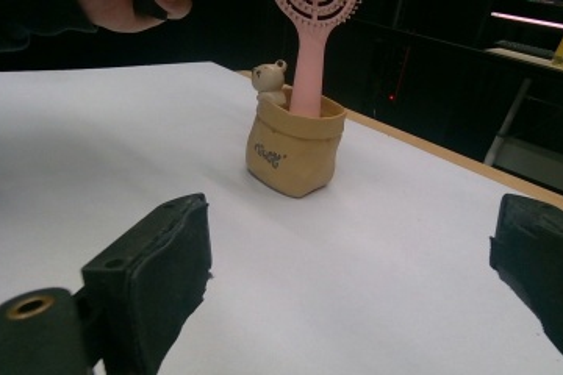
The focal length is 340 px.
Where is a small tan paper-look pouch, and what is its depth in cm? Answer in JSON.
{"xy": [293, 141], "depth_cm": 27.7}
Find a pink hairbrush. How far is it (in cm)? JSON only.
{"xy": [315, 16], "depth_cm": 26.0}
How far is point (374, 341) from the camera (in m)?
0.193
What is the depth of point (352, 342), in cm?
19.0
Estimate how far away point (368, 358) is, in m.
0.183
